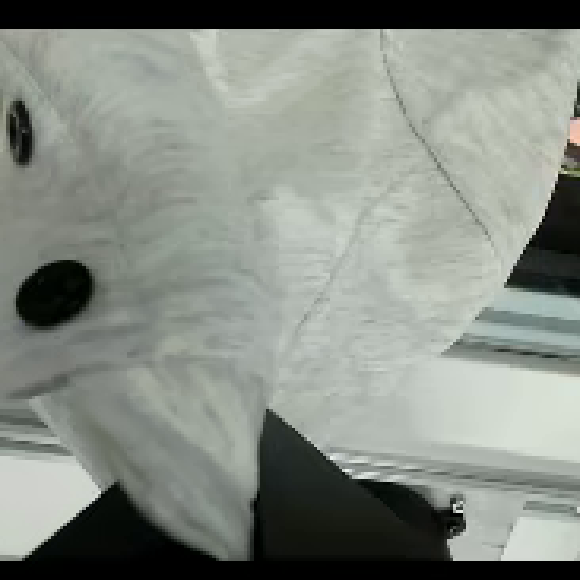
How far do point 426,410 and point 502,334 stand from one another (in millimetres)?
70

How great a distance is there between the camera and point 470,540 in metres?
0.54

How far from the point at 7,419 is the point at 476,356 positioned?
30.8 centimetres

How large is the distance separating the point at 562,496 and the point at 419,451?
0.372 ft

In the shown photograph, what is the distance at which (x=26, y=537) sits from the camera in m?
0.52

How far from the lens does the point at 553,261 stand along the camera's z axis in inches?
17.23

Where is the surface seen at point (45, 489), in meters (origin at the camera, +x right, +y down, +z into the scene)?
(-0.173, 0.142, 0.498)

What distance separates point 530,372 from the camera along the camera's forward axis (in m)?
0.47

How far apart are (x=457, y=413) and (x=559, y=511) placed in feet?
0.41

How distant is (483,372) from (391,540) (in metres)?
0.34

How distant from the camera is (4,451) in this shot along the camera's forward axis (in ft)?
1.58

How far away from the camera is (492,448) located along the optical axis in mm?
503

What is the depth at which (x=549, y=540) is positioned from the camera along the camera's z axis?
1.815ft

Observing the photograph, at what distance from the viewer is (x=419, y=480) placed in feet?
1.67

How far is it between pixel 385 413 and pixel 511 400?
0.08 m

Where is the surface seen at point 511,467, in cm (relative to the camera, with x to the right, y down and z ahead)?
(15.3, 12.4, 51.2)

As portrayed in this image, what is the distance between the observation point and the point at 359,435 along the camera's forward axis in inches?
19.21

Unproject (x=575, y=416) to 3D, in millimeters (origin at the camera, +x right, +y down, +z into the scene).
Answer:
(188, 85, 495)
